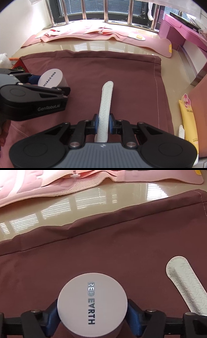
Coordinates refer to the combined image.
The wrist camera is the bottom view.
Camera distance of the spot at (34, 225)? 26.9 centimetres
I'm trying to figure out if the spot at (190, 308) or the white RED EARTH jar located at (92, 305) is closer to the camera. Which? The white RED EARTH jar located at (92, 305)
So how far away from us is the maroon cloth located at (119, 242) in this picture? 22.7 centimetres
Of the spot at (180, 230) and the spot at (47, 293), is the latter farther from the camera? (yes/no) No
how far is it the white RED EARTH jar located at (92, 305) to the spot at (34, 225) 19.5 centimetres
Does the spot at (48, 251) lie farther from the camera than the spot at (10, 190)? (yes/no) No
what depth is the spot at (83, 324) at 11.8 centimetres
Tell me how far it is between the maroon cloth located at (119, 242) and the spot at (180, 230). 9.4 centimetres
